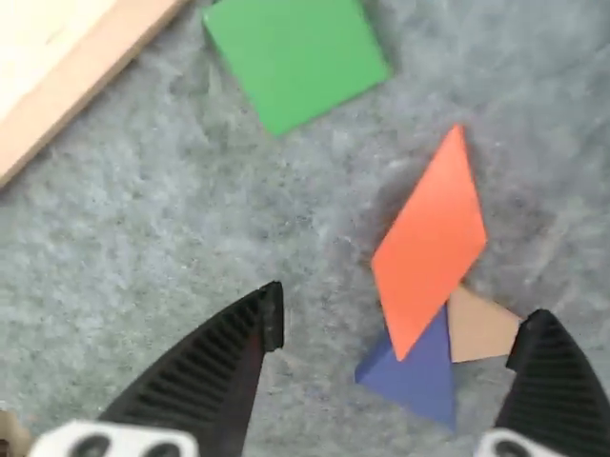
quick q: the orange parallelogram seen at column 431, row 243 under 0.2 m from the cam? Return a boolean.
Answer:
true
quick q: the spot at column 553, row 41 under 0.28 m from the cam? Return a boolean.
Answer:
true
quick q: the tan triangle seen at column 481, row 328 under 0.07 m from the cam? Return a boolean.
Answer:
false
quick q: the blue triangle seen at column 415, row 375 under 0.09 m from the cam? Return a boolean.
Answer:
false
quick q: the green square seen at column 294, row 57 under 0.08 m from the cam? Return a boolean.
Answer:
false
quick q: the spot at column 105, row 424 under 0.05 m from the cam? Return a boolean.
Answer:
false
